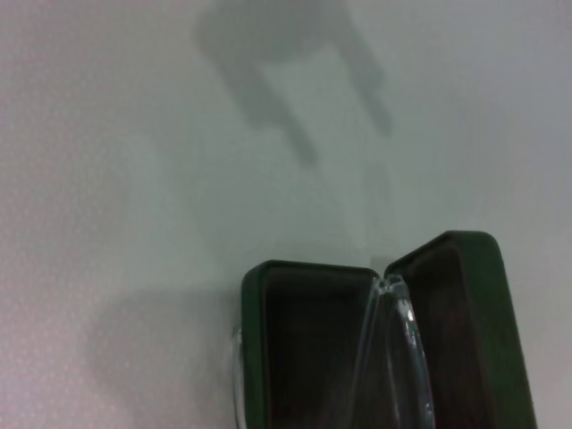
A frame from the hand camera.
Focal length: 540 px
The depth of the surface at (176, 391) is 191 millimeters.
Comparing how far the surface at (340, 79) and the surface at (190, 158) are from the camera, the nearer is the surface at (190, 158).
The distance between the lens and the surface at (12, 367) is 166 millimeters.
